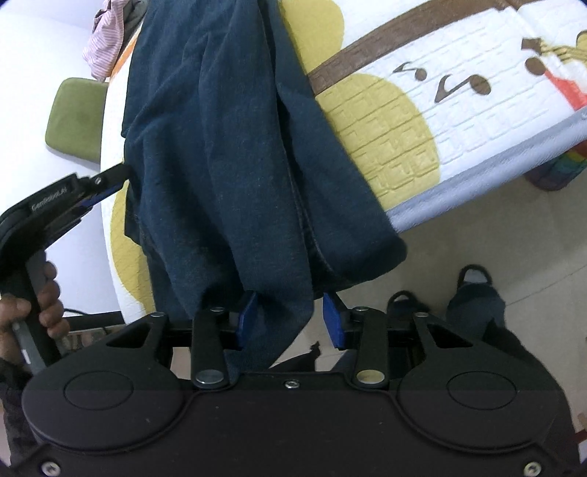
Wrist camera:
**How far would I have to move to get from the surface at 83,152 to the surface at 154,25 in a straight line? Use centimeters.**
113.9 centimeters

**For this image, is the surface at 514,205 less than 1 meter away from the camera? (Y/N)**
Y

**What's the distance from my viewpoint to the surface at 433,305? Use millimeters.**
785 millimeters

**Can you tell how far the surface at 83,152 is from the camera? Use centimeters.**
106.9 centimeters

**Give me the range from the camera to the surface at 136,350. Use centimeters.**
6.1 centimeters

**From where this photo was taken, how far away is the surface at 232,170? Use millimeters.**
168 millimeters

